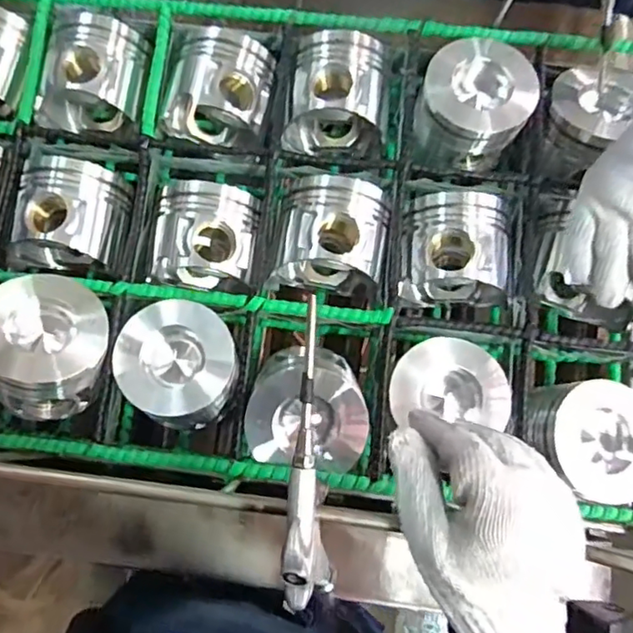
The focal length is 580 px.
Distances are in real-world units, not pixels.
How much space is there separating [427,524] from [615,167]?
0.363m

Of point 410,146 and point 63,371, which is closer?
point 63,371

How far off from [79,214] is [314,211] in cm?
22.6

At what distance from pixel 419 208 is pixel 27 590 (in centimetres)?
112.9

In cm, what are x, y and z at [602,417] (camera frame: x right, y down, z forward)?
(26.8, 9.6, 56.9)

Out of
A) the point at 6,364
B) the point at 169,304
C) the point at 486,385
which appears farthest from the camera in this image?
the point at 169,304

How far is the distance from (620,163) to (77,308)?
490 millimetres

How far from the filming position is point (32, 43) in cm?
59.7

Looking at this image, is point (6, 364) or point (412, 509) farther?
point (6, 364)

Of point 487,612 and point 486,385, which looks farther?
point 486,385

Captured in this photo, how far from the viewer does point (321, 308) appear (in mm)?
560

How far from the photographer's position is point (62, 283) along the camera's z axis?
52.8 cm

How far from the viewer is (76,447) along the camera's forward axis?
1.709 feet

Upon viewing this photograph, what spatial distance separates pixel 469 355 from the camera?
551 millimetres

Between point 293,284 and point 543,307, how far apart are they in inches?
11.01

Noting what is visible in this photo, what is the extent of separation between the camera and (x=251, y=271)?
0.575 m

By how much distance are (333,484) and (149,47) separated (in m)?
0.488

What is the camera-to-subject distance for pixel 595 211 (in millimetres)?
524

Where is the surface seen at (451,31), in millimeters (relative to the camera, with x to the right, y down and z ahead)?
(136, -289, 614)

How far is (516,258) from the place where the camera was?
61.8 cm

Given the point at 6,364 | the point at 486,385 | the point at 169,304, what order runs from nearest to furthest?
the point at 6,364 → the point at 486,385 → the point at 169,304

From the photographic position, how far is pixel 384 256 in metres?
0.587

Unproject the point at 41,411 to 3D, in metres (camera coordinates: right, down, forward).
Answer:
(-0.257, 0.089, 0.525)
